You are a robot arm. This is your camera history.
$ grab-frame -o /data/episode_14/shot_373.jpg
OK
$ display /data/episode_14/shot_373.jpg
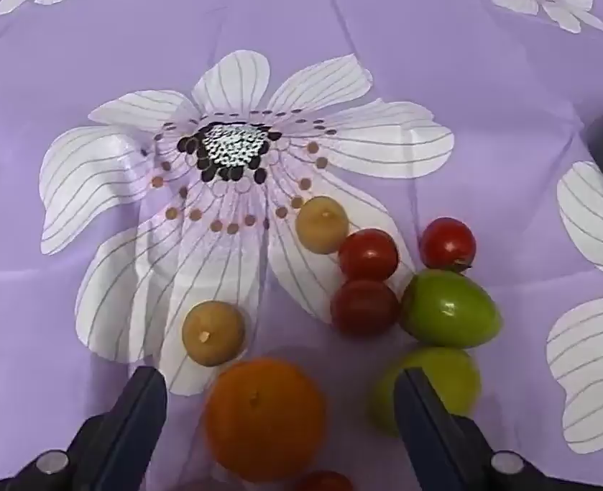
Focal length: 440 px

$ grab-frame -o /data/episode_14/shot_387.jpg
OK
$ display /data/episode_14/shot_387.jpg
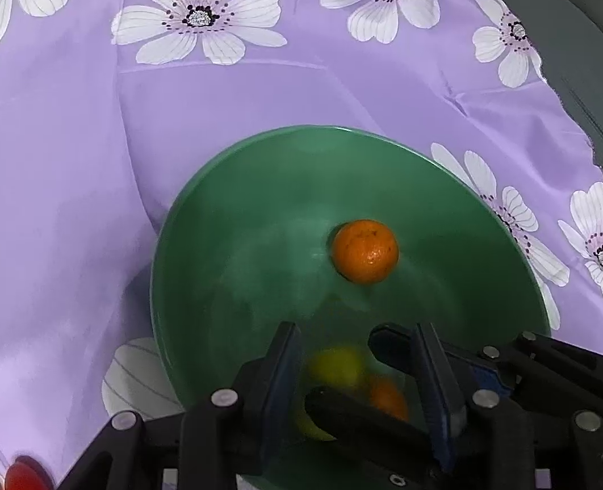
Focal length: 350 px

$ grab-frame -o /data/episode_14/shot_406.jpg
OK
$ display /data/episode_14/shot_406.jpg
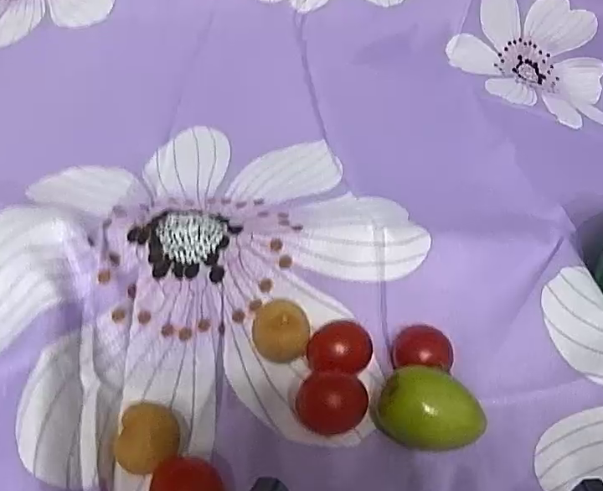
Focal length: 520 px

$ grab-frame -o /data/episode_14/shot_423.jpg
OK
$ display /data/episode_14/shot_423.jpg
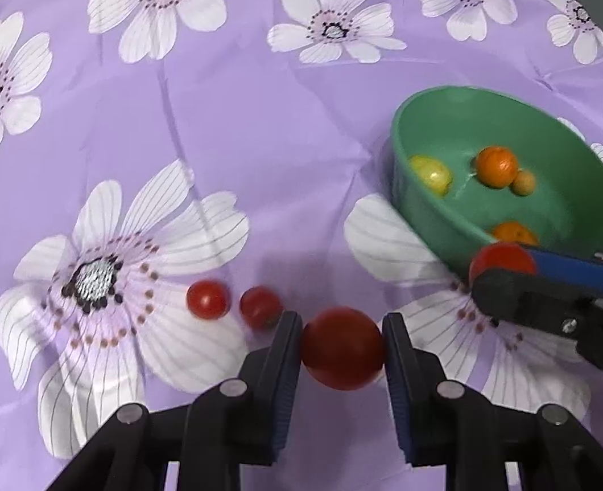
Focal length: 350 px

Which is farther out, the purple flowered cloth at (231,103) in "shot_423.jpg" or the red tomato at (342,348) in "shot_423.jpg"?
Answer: It's the purple flowered cloth.
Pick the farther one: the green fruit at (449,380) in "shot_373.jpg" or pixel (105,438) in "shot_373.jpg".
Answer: I'd go with the green fruit at (449,380) in "shot_373.jpg".
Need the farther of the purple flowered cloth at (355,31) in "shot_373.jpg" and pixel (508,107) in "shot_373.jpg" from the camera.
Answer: The farther one is the purple flowered cloth at (355,31) in "shot_373.jpg".
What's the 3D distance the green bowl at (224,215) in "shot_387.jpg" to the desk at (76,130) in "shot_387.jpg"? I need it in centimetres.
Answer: I get 16.8 centimeters.
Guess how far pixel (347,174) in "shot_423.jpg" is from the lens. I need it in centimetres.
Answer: About 26.9 centimeters.
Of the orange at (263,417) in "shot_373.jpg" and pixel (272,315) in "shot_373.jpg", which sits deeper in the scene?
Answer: The more distant is pixel (272,315) in "shot_373.jpg".
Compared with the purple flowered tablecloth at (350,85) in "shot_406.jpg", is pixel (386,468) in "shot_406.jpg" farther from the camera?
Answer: no
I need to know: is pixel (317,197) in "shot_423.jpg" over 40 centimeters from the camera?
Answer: no
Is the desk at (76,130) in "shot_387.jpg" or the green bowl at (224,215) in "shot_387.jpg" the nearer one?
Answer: The nearer one is the green bowl.
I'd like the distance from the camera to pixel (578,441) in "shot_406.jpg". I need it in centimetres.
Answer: Its depth is about 20.6 centimeters.
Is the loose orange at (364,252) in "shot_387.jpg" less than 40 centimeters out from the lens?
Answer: yes
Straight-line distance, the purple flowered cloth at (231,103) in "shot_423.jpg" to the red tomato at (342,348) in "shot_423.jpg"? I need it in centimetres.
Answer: Around 35.0 centimeters, point to point.
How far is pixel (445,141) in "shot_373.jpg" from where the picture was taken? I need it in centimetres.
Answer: Around 24.5 centimeters.
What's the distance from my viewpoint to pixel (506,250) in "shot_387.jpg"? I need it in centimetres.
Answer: Looks like 19.3 centimeters.
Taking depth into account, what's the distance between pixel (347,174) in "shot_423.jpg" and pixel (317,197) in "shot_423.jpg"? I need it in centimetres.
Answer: 3.2 centimeters
